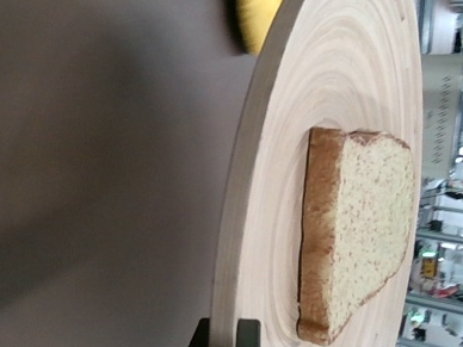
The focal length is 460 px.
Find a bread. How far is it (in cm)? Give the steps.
Location: (359, 218)
Edges: (352, 313), (364, 131)
Size in the image = √((364 - 352)² + (313 - 131)²) = 182 px
Physical size ≈ 10.3 cm
Depth = focal length × physical size / size in the image = 460 × 10.3 / 182 = 26.0 cm
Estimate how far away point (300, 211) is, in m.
0.23
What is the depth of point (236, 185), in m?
0.13
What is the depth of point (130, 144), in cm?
27.5
